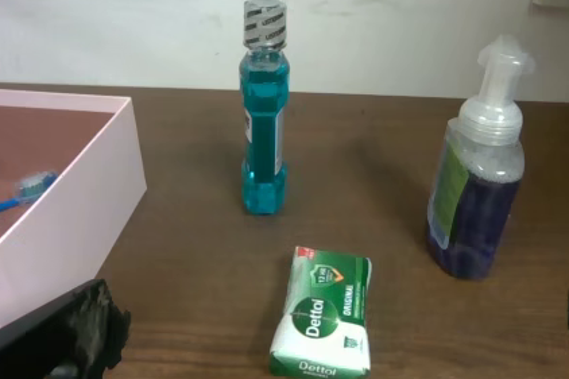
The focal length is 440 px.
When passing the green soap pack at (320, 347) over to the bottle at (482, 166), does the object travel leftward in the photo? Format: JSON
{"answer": "no"}
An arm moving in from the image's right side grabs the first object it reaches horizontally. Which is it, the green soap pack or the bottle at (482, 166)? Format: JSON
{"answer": "the bottle"}
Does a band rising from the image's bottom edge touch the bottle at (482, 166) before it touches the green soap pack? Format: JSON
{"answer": "no"}
